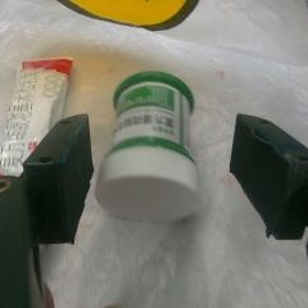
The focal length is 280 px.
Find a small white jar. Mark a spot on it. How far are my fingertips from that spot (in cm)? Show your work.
Where the fingertips would meet: pixel (160, 142), depth ≈ 10.8 cm
Small white jar: pixel (150, 154), depth ≈ 9.7 cm
Forward = object depth − fingertip depth = 9.7 − 10.8 = -1.1 cm
Right of the fingertips ≈ -0.4 cm
Down from the fingertips ≈ 0.5 cm
Straight-line distance = √(forward² + right² + down²) = √((-1.1)² + (-0.4)² + 0.5²) = 1.3 cm
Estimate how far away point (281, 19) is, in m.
0.23
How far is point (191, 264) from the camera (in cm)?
11.3
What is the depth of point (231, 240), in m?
0.12
